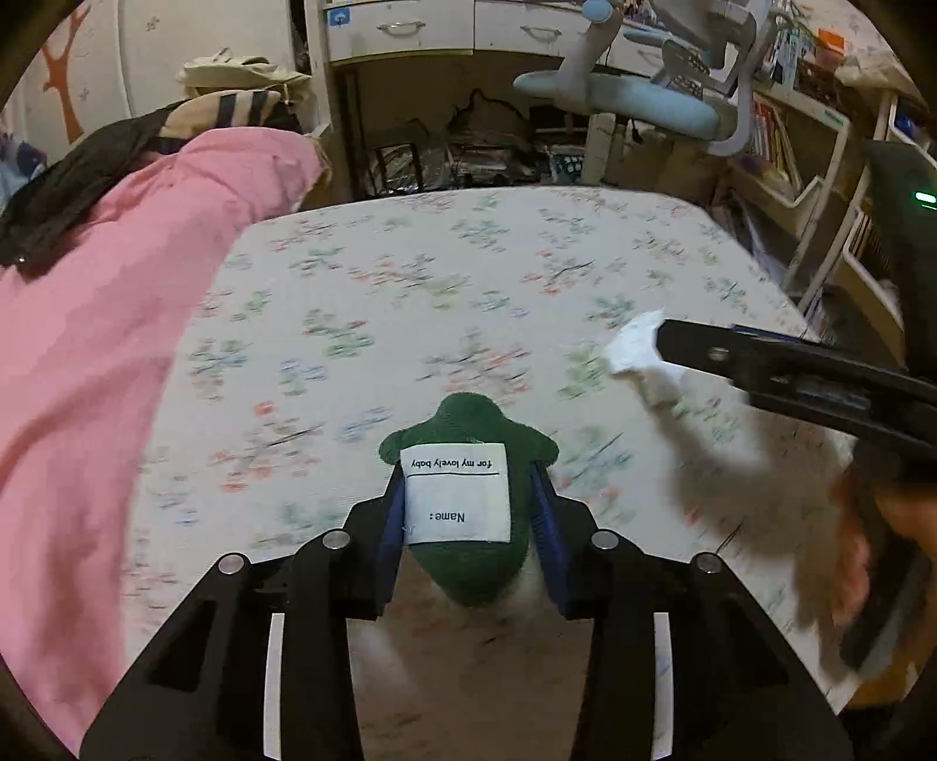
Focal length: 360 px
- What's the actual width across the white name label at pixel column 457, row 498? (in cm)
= 3.0
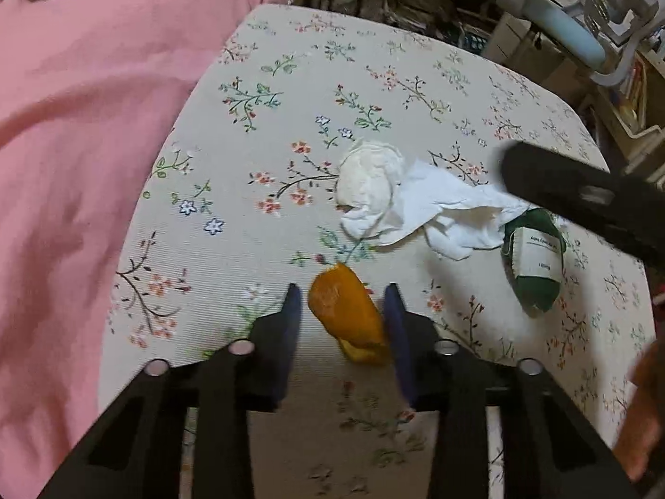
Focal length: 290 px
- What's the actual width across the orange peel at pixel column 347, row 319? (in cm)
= 2.4
